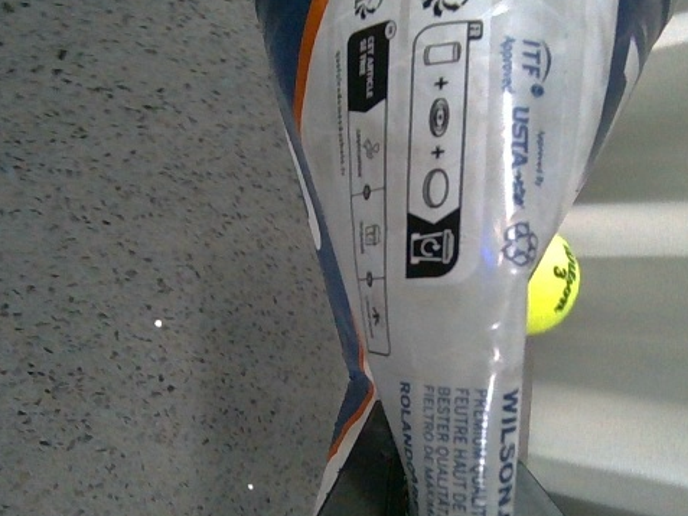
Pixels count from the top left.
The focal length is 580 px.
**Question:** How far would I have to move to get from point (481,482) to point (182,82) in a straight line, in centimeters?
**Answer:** About 17.8 cm, straight-line.

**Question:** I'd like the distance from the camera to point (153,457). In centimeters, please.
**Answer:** Looks like 18.9 cm.

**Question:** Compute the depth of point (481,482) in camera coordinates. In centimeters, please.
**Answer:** The camera is 6.0 cm from point (481,482).

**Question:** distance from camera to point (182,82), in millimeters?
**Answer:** Point (182,82) sits about 200 mm away.

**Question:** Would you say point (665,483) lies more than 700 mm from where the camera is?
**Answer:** No.

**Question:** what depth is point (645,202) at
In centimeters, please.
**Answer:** Point (645,202) sits about 43.8 cm away.

